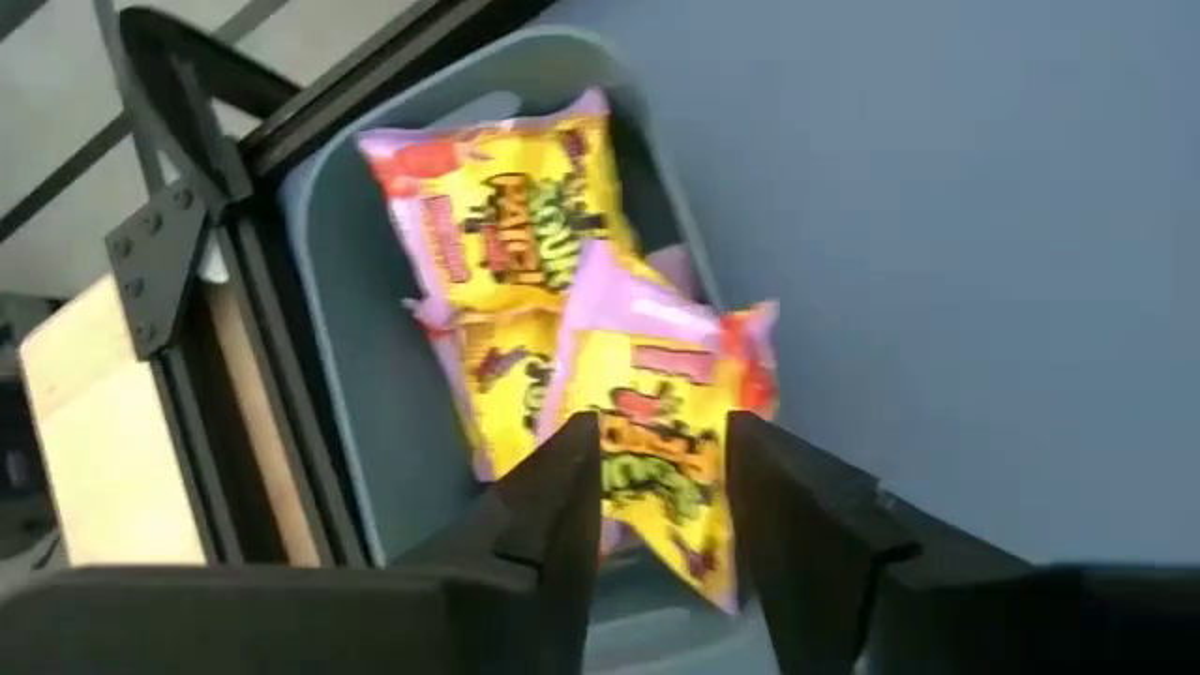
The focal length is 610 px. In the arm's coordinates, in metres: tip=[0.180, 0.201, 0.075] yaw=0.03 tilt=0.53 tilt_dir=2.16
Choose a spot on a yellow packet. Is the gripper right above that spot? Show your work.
Yellow packet: at (655, 441)
Going straight down, the gripper lands at: (690, 438)
Error right in the picture ≈ -0.008 m
Error up in the picture ≈ -0.001 m
Picture right, in the arm's axes = (cos(yaw), sin(yaw)) = (cos(0.03), sin(0.03)) = (1.000, 0.030)
Picture up, in the arm's axes = (-sin(yaw), cos(yaw)) = (-0.030, 1.000)
Move = error right * picture right + error up * picture up = -0.008 * (1.000, 0.030) + (-0.001) * (-0.030, 1.000) = (-0.008, -0.001) m
New position = tip + move = (0.180, 0.201) + (-0.008, -0.001) = (0.172, 0.200) m
Length of the move = sqrt((-0.008)^2 + (-0.001)^2) = 0.008 m
Lined up (within 0.02 m)? 0.008 < 0.02, so yes
